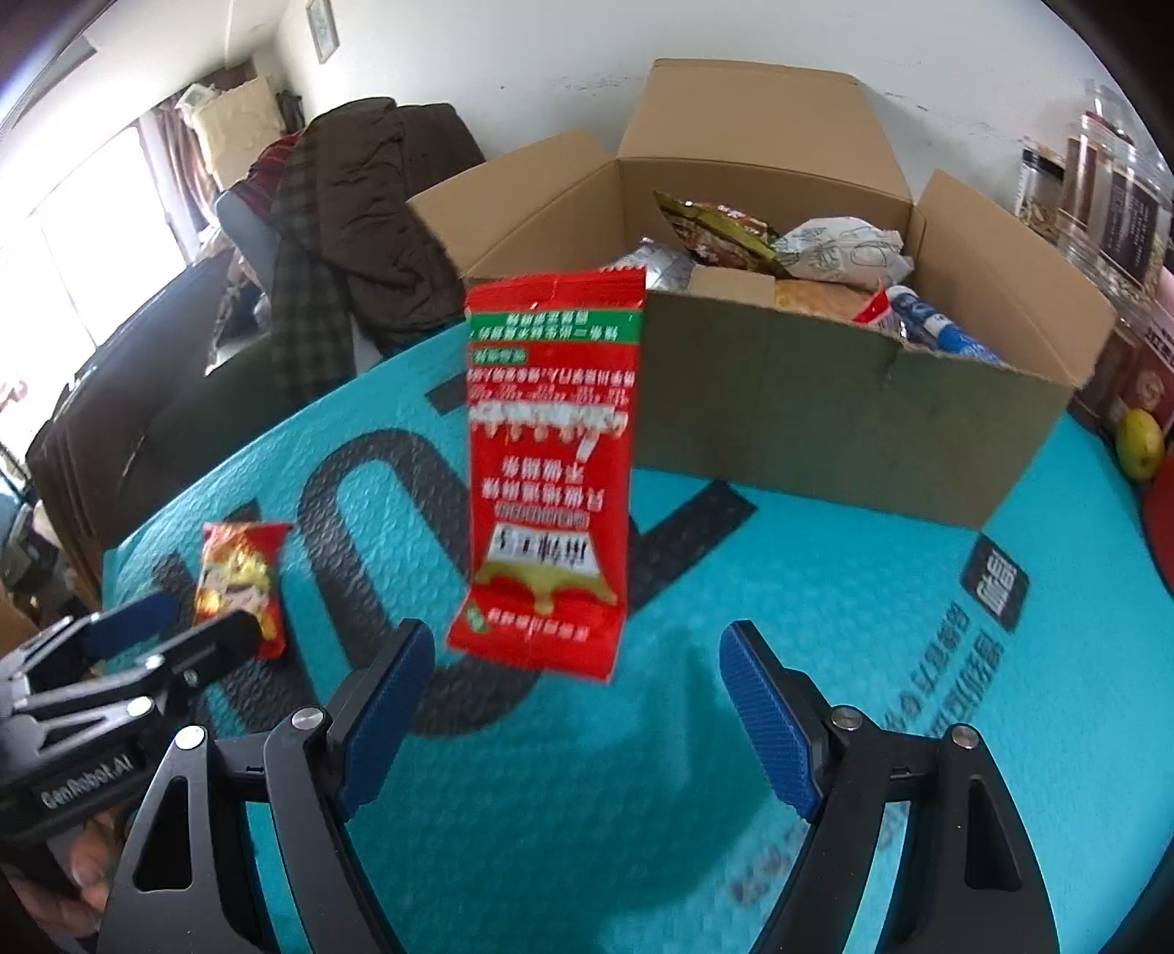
Operator: how wide would u say the long red sachet is
A. 102 millimeters
B. 198 millimeters
C. 52 millimeters
D. 384 millimeters
Robot: C. 52 millimeters
Operator: Please tell me the depth of the open cardboard box as seen from the camera.
A. 129 millimeters
B. 89 millimeters
C. 61 millimeters
D. 187 millimeters
Robot: A. 129 millimeters
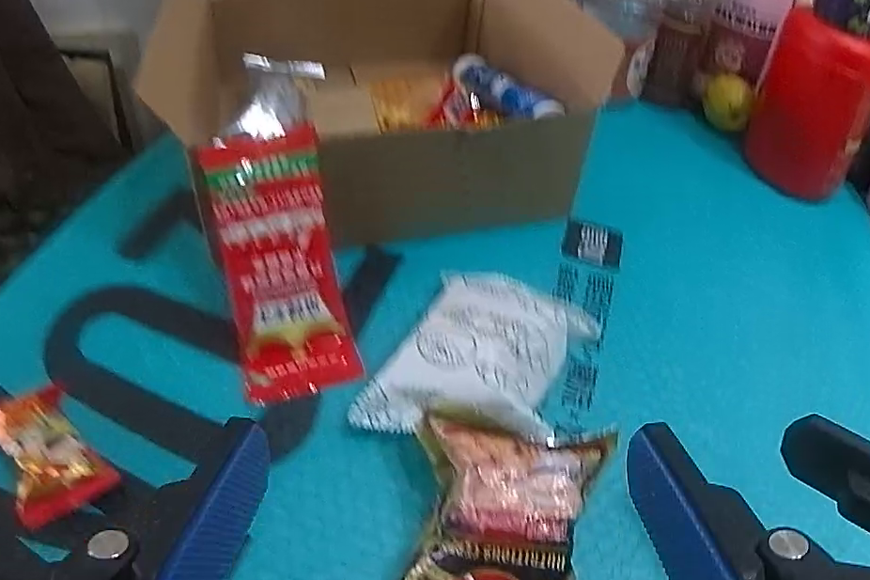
Operator: Please tell me the depth of the small red packet at pixel (45, 453) as seen from the camera.
A. 71 millimeters
B. 120 millimeters
C. 341 millimeters
D. 202 millimeters
Robot: D. 202 millimeters
